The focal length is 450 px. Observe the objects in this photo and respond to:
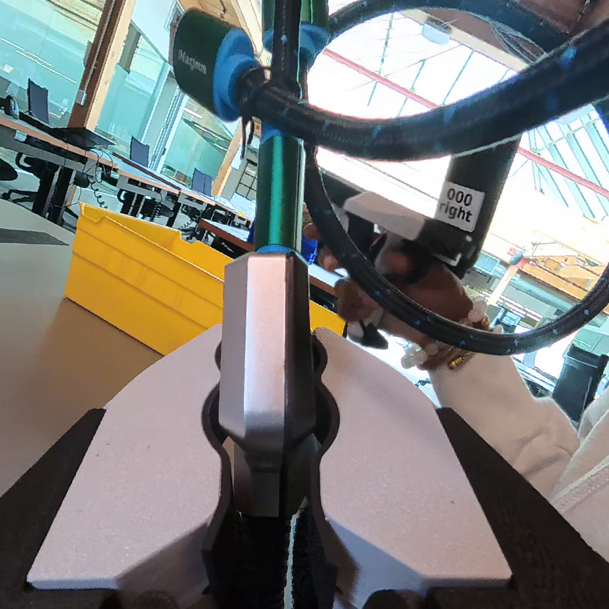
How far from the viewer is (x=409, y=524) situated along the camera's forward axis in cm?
6.7

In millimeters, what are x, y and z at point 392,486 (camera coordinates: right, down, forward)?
(15, 31, 74)

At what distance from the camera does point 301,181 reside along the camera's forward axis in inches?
4.27

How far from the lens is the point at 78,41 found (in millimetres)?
5279

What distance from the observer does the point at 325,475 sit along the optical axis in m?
0.075

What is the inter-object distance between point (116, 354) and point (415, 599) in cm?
39.7

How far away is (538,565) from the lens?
0.062 metres

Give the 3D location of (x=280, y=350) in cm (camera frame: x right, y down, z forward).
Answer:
(-0.5, 0.9, 8.5)

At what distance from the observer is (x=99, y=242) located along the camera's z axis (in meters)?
0.459

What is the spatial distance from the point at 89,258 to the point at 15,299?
0.273 ft

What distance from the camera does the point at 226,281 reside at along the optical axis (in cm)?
9.2

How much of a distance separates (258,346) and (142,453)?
0.097 feet

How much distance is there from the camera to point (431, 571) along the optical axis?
6.0 centimetres

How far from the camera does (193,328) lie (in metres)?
0.437

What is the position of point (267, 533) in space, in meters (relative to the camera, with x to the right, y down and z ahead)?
(-0.008, 0.048, 0.087)
